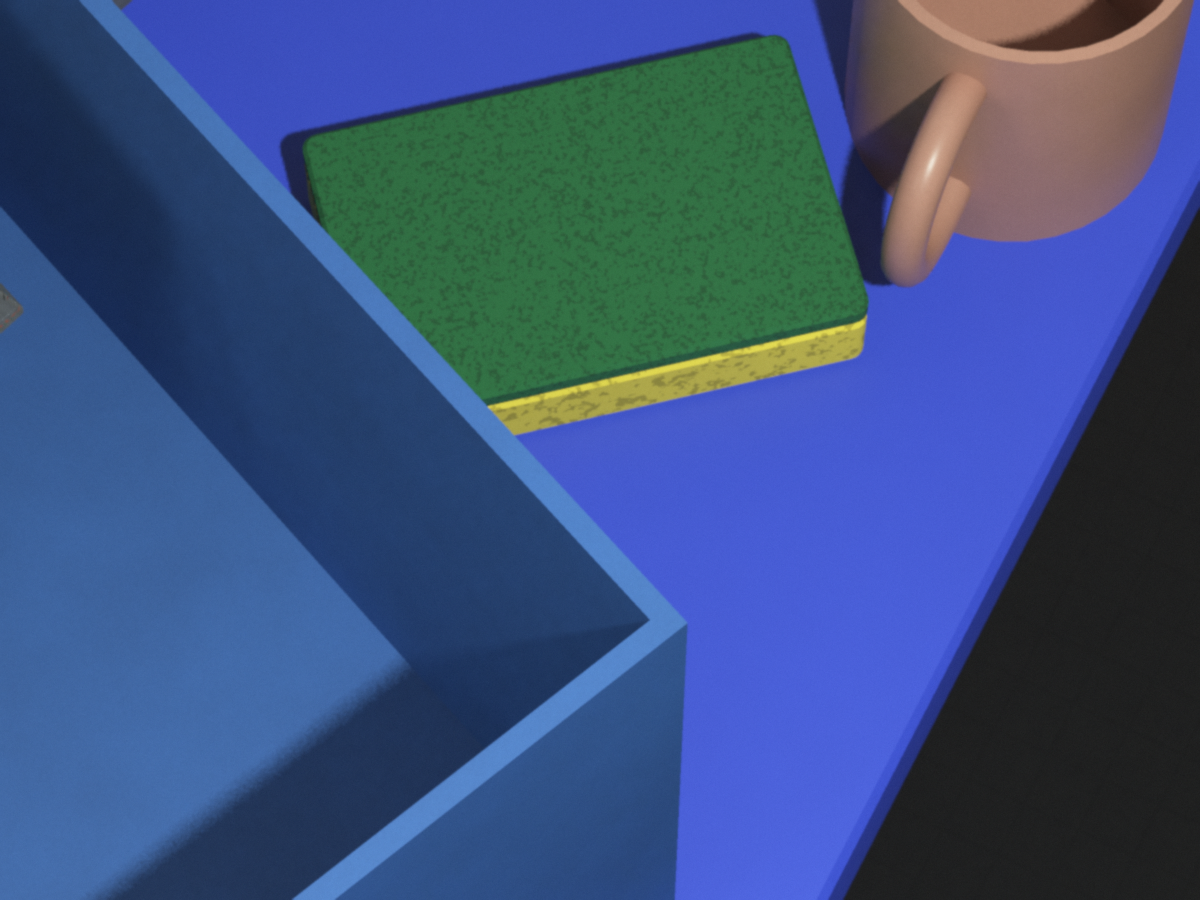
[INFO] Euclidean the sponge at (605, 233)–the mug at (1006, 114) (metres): 0.09
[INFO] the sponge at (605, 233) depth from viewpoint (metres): 1.00
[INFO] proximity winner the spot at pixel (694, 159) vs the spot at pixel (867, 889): spot at pixel (694, 159)
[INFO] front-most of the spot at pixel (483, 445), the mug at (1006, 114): spot at pixel (483, 445)
